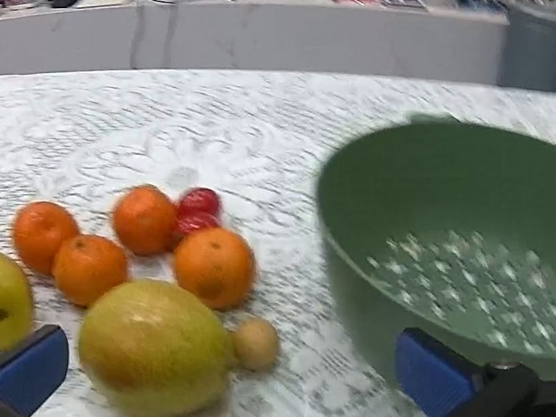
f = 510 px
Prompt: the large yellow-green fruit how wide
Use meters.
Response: 0.069

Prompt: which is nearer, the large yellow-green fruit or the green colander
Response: large yellow-green fruit

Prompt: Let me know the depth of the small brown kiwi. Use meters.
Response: 0.240

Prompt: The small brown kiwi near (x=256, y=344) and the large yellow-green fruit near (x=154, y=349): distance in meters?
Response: 0.059

